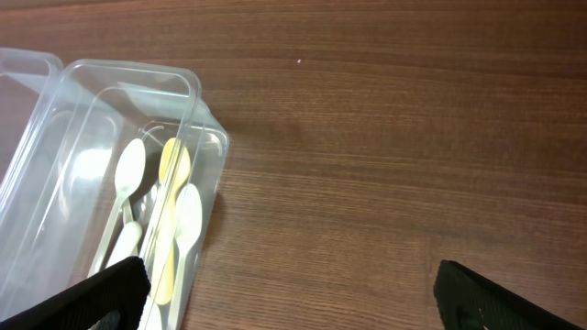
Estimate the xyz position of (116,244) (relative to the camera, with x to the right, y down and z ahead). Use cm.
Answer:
(-17.2, 8.0, 29.2)

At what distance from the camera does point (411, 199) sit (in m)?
0.268

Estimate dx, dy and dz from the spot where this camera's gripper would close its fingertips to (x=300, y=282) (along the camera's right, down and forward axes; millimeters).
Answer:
(9, 71, 169)

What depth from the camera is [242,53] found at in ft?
1.129

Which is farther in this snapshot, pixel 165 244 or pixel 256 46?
pixel 256 46

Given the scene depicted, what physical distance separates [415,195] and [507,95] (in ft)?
0.435

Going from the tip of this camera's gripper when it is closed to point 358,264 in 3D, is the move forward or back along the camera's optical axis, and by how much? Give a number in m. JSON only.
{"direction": "forward", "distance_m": 0.166}

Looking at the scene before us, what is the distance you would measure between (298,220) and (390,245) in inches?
3.32

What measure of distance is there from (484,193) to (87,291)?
290mm

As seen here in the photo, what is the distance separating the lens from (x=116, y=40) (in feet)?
1.258

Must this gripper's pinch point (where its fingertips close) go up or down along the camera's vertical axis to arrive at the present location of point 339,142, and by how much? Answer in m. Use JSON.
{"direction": "up", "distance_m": 0.056}

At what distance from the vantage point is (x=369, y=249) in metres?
0.263

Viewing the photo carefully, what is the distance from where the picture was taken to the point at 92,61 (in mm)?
246

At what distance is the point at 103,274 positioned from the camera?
0.077 m

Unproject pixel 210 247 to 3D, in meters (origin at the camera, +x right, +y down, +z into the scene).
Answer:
(-0.077, 0.080, 0.286)

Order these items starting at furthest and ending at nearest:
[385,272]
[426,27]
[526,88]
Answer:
[426,27] → [526,88] → [385,272]

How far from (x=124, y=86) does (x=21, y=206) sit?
13.2 centimetres

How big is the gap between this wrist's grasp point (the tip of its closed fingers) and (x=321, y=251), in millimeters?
182

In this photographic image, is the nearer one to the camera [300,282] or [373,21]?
[300,282]

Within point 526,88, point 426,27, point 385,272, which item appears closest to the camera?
point 385,272

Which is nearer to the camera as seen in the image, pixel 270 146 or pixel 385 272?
pixel 385 272

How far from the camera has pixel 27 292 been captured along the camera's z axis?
295mm

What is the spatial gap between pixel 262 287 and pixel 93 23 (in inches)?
16.16

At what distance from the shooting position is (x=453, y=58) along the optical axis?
0.300 metres

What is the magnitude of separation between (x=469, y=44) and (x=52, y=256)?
0.475m

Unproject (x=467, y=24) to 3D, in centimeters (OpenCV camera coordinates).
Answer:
(18.5, -14.6, 30.8)

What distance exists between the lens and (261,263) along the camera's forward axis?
0.900 feet
